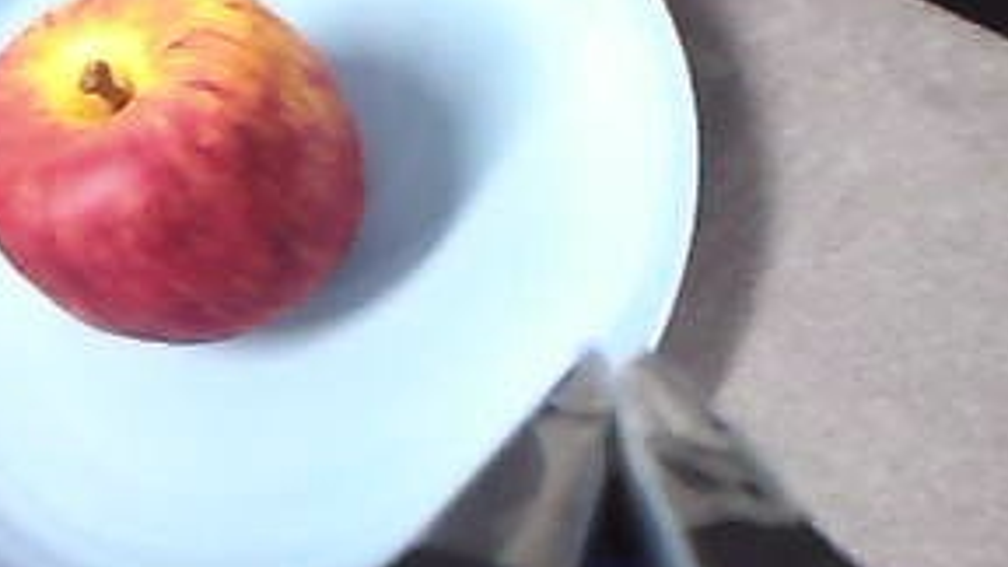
Input: What's the camera's distance to the apple?
Output: 285 mm
Input: Quick check: width of the apple?
Output: 68 mm
Input: Work out how far the blue plate is from the camera's viewpoint.
Output: 324 mm
